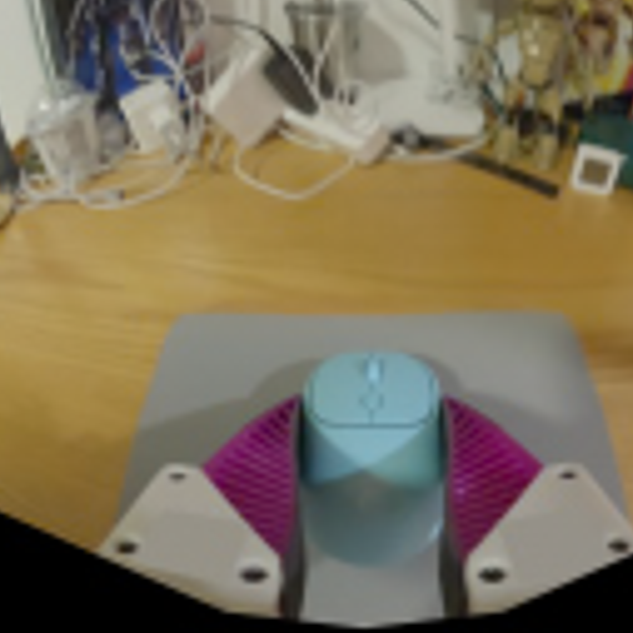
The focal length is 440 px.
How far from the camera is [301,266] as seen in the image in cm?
31.2

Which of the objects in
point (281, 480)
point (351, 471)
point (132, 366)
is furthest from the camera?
point (132, 366)

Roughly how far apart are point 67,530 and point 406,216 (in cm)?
33.5

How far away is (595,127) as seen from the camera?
13.93 inches

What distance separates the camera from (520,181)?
355mm

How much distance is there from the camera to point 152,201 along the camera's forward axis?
38.5 cm

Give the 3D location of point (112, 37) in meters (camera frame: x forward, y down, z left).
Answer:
(0.404, -0.317, 0.262)

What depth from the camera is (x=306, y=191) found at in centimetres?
37.2

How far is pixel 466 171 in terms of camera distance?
1.232 feet

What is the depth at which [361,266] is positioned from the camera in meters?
0.307

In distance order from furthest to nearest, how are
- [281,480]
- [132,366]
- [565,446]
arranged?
[132,366]
[565,446]
[281,480]

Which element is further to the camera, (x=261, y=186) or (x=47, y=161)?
(x=47, y=161)

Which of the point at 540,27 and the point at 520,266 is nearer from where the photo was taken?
the point at 520,266

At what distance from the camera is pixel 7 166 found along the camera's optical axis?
1.334ft

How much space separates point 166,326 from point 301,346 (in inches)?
3.72

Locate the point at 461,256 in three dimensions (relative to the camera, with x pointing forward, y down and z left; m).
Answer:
(0.304, -0.042, -0.105)

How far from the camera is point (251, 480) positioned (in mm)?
109

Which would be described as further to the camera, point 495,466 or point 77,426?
point 77,426

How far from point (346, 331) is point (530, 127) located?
28.4 centimetres

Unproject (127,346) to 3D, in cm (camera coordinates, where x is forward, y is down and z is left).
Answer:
(27.7, 2.5, 12.8)

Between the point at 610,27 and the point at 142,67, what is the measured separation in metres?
0.563

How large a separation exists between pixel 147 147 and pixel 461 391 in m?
0.418

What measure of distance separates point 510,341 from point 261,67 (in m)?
0.334
